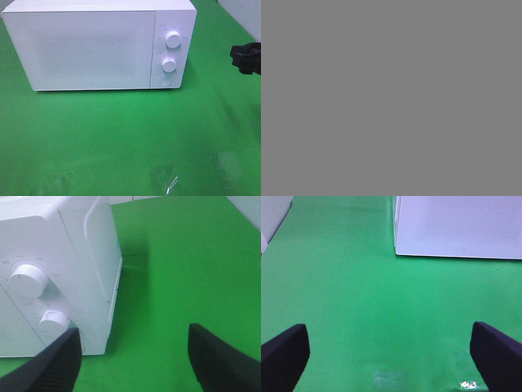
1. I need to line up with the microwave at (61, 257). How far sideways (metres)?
0.070 left
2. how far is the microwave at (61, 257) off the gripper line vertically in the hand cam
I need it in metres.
0.024 up
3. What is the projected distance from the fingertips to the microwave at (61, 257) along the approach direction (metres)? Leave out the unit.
0.110
